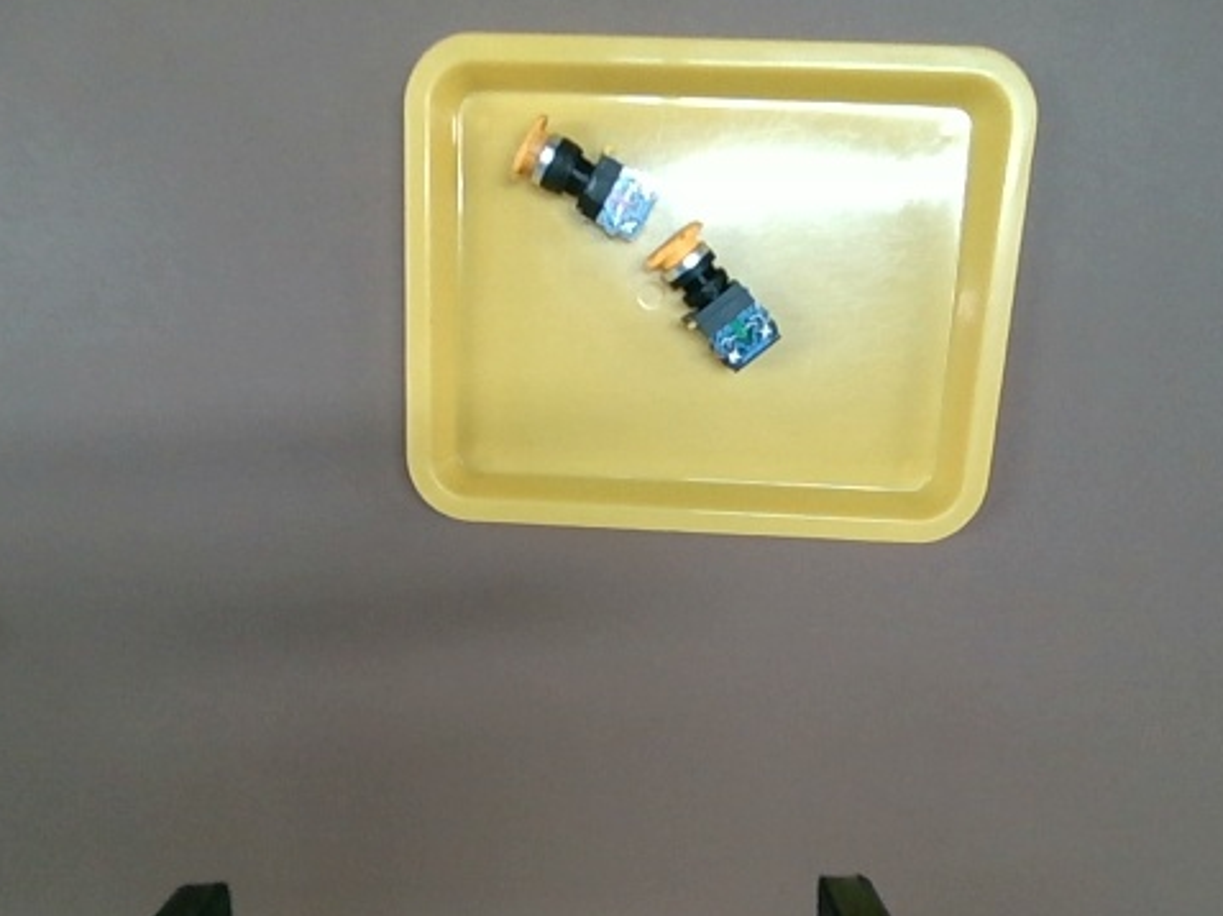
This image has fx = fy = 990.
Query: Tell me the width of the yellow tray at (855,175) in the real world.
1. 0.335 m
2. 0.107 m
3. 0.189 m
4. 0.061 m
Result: 1
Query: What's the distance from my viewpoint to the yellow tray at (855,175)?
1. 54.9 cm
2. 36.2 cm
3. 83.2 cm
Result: 1
